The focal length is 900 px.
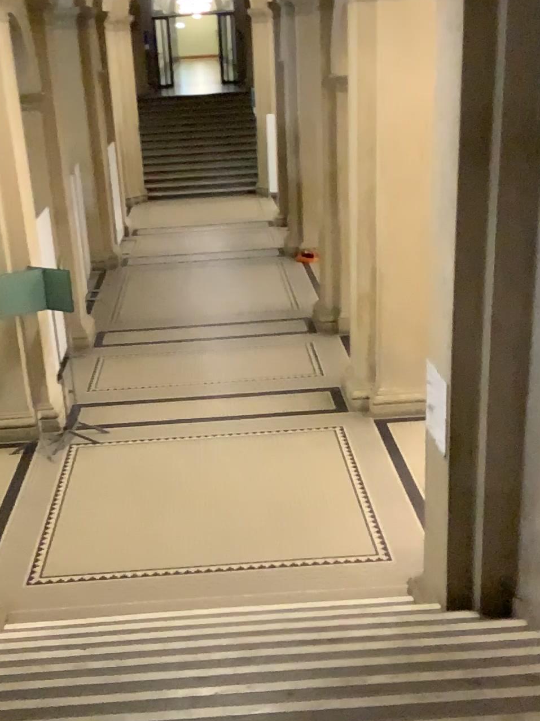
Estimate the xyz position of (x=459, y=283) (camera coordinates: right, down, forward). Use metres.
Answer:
(0.97, -0.40, 4.66)

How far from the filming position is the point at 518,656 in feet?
12.9

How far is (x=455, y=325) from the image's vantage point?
15.5 ft

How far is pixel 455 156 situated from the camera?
4546mm

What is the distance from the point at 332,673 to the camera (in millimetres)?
3845

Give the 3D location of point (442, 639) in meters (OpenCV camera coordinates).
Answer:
(0.83, 1.34, 4.37)

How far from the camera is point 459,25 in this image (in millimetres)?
4403

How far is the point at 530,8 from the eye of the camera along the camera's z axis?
4.09 m

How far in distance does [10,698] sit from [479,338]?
2841mm

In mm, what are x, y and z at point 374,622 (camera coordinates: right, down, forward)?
(557, 1401, 4845)

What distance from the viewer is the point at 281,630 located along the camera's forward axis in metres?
4.79

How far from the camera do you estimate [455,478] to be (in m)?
4.94

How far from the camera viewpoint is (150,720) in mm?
3302
